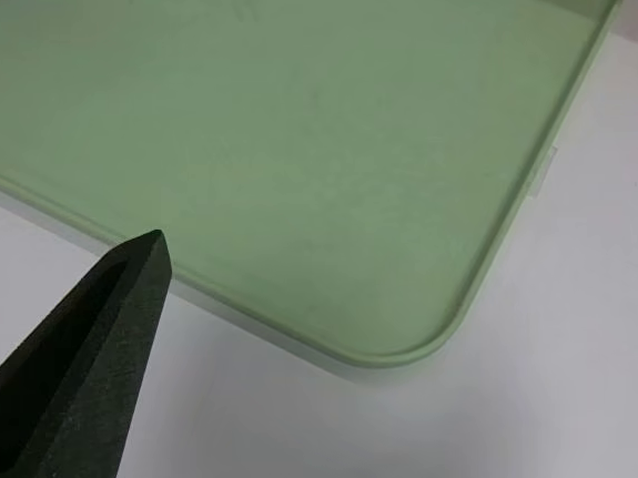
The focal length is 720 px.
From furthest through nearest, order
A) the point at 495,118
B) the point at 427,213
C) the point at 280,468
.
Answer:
the point at 495,118 > the point at 427,213 > the point at 280,468

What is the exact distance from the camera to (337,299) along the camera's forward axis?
0.287m

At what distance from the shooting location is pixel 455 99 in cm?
33.8

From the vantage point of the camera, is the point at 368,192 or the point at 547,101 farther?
the point at 547,101

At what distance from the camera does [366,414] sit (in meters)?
0.263

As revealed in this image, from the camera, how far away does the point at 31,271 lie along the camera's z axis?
0.300 m

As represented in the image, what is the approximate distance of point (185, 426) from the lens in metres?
0.264

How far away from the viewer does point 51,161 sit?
32.7 cm

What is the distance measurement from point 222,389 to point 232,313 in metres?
0.032

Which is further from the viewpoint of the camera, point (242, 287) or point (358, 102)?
point (358, 102)

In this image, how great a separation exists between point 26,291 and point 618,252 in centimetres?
24.3

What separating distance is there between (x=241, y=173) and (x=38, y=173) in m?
0.087

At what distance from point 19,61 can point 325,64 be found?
14.4 centimetres

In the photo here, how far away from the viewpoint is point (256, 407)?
266 mm

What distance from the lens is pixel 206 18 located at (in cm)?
36.8

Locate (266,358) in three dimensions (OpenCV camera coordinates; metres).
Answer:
(-0.019, 0.046, 0.276)

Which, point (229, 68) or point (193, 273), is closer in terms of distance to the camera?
point (193, 273)

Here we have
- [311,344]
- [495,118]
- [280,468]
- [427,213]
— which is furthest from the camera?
[495,118]

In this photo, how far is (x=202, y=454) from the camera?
0.258 m

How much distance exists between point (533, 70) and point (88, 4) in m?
0.222

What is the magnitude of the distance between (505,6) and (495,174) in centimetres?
10.7

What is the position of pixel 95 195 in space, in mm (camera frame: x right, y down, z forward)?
(-94, -18, 316)

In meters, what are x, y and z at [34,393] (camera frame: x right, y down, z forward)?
(-0.034, 0.019, 0.088)
